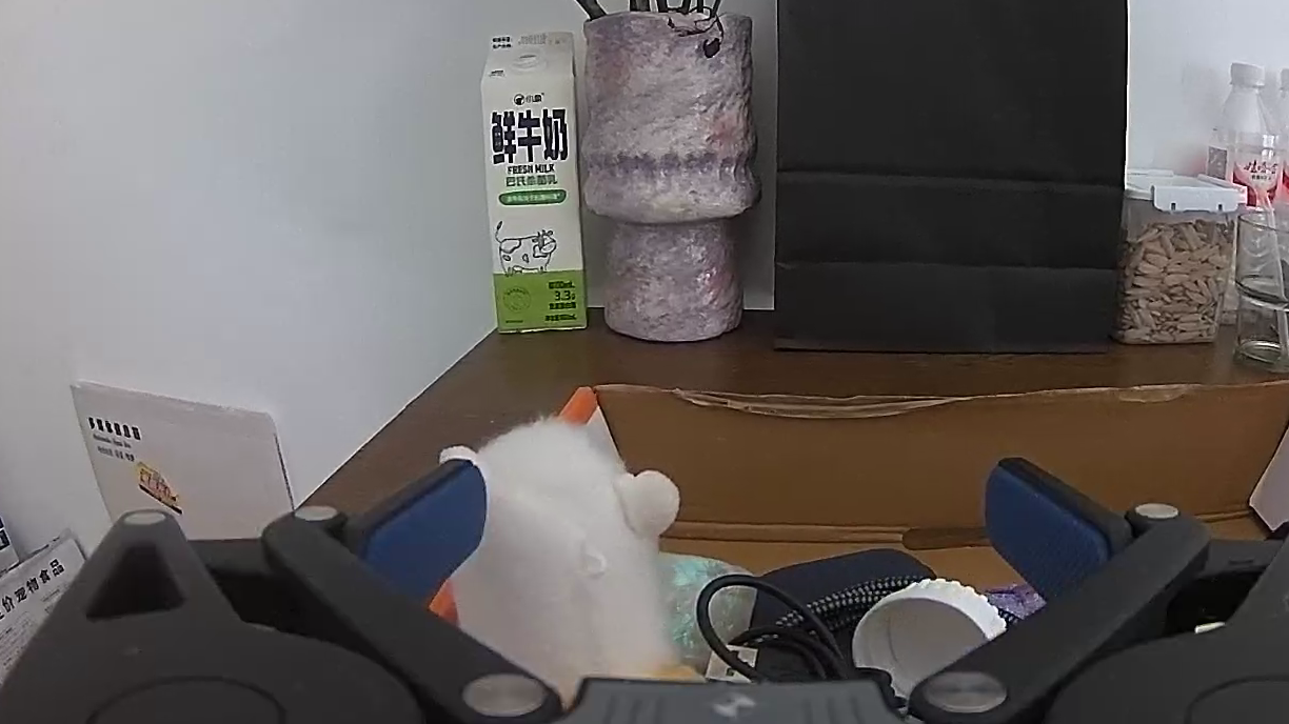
Operator: If you covered the right half of this photo with your hand, would most of the seed jar still be visible?
Robot: no
Operator: If this photo were mirrored by mistake, on which side of the seed jar would the white plush toy appear, left or right?
Robot: right
Operator: Adding atmospheric haze in post, where far objects fade toward gray, which of the white plush toy or the seed jar would keep more of its original color?
Robot: the white plush toy
